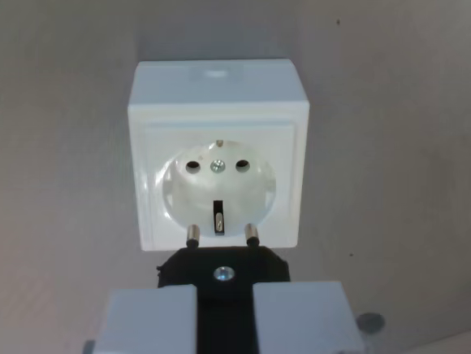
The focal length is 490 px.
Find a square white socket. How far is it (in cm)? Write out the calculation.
Location: (205, 117)
Edges: (132, 156), (304, 153)
Size in the image = √((304 − 132)² + (156 − 153)²) = 172 px
True size ≈ 5.7 cm
Depth = focal length × true size ÷ size in the image = 490 × 5.7 ÷ 172 = 16.2 cm
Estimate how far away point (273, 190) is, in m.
0.171
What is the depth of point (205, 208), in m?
0.188
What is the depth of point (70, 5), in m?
0.188
